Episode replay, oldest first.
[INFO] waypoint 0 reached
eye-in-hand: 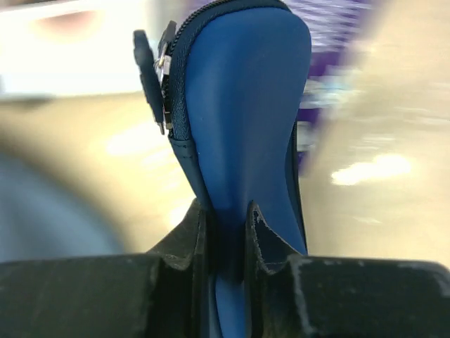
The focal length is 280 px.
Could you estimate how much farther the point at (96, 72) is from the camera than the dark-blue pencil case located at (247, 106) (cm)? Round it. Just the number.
11
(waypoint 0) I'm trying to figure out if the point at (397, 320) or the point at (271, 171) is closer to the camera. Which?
point at (397, 320)
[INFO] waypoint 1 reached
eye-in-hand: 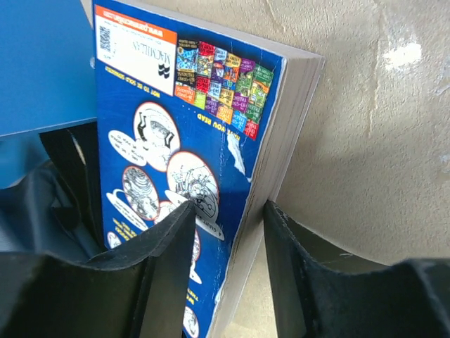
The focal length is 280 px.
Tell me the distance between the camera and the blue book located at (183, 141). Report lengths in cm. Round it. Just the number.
13
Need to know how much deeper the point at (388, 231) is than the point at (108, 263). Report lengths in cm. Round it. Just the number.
5
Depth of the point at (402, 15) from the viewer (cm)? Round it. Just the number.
9
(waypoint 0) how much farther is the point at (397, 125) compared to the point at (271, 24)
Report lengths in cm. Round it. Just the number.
11
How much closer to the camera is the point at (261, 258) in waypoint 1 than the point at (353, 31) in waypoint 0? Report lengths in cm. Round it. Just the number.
3
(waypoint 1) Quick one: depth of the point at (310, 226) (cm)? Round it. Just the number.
14
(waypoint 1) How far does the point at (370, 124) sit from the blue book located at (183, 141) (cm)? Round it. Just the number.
8
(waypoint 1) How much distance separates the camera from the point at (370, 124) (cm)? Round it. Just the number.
11
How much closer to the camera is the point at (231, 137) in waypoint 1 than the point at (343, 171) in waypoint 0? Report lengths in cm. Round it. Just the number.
12
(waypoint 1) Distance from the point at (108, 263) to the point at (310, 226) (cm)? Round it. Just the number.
10
